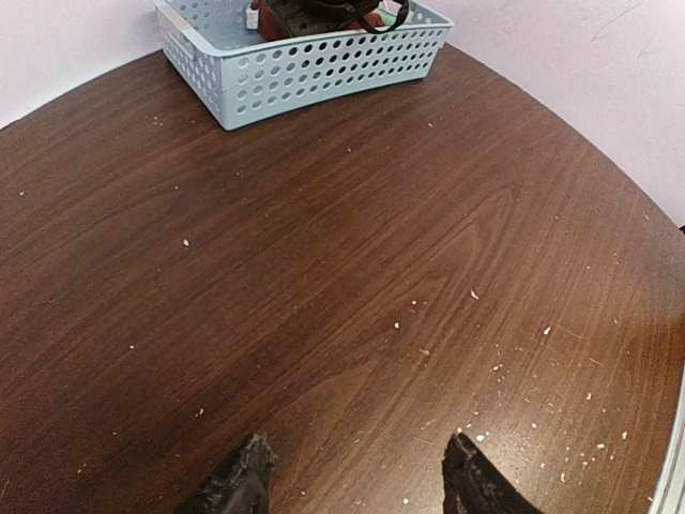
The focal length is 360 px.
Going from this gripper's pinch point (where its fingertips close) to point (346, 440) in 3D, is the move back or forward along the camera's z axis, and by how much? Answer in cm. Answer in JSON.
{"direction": "forward", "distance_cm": 9.2}

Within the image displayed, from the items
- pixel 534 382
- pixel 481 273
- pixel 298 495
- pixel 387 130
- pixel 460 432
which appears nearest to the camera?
pixel 298 495

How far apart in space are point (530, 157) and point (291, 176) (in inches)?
10.73

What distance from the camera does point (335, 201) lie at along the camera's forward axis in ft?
0.890

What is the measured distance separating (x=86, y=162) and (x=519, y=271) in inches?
15.05

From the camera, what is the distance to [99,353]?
0.177m

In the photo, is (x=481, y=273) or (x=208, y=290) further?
(x=481, y=273)

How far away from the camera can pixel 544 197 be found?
1.093 feet

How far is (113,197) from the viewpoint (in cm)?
23.5

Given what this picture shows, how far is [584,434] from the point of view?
20.9cm

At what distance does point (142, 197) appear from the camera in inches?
9.45

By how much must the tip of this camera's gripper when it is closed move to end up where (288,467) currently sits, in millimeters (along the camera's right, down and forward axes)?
(-35, 54, 78)

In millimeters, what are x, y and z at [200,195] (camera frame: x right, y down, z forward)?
(-113, -54, 250)

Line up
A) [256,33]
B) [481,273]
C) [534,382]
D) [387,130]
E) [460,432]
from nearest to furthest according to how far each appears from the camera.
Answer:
[460,432] < [534,382] < [481,273] < [387,130] < [256,33]

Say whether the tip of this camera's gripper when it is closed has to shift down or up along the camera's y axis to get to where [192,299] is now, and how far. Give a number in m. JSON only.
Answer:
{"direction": "up", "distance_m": 0.033}

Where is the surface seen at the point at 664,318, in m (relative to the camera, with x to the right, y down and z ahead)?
(0.340, 0.055, 0.287)

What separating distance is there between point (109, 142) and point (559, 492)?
454mm

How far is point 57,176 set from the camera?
0.766 feet

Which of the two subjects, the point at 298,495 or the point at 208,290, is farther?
the point at 208,290

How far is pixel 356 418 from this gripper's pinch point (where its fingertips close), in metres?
0.105

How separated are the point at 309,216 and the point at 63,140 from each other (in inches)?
10.24

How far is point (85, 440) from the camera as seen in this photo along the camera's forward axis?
150 mm

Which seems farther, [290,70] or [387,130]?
[387,130]

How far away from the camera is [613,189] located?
385mm

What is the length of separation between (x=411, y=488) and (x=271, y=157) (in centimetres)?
26.1

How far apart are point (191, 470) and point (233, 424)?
3.6 centimetres

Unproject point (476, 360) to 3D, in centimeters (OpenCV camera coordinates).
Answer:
(8.4, 6.2, 22.5)
